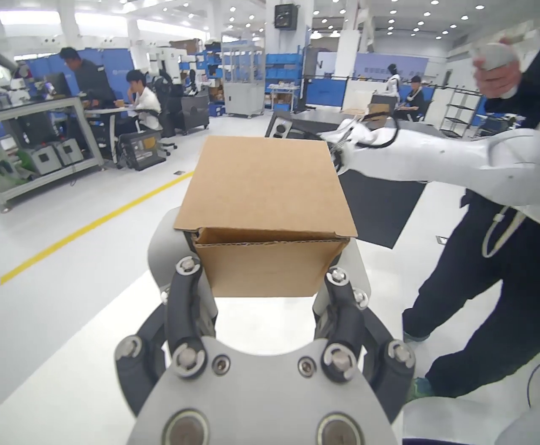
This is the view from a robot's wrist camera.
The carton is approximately 87 mm in width.
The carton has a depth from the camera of 105 mm.
